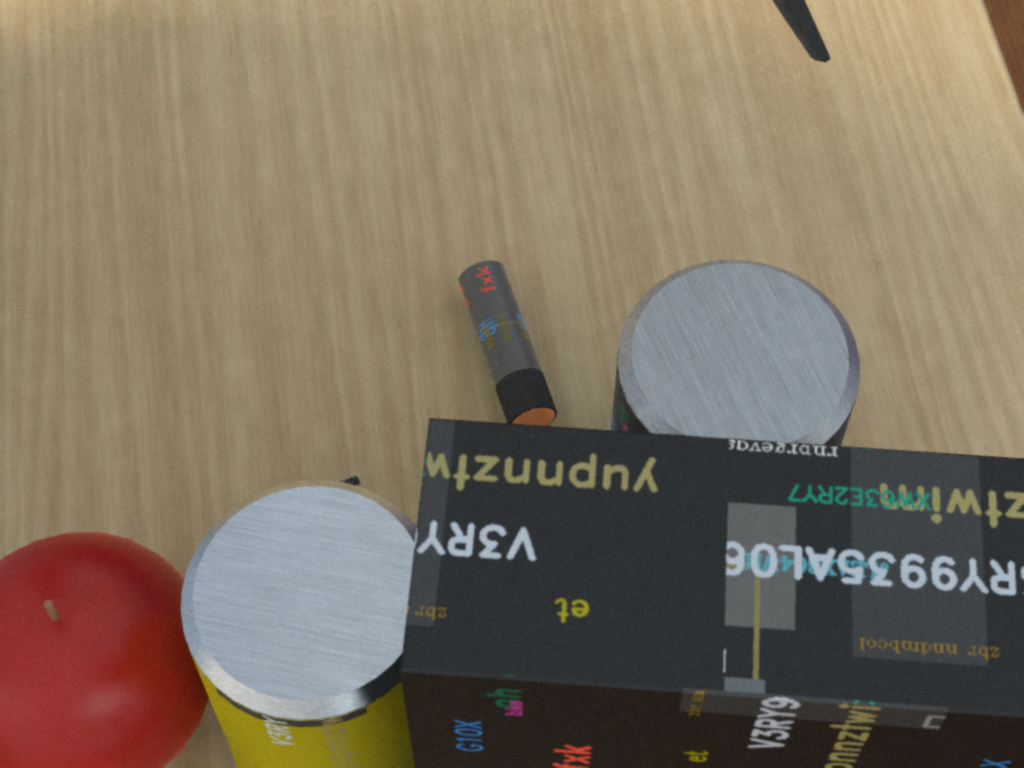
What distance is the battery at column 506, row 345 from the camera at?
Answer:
0.688m
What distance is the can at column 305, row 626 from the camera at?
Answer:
0.536m
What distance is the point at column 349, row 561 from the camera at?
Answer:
0.546m
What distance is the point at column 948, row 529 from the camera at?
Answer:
0.438m
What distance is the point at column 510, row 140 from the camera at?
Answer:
0.755m
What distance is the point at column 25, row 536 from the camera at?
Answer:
0.671m
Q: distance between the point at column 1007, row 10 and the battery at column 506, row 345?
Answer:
1.361m
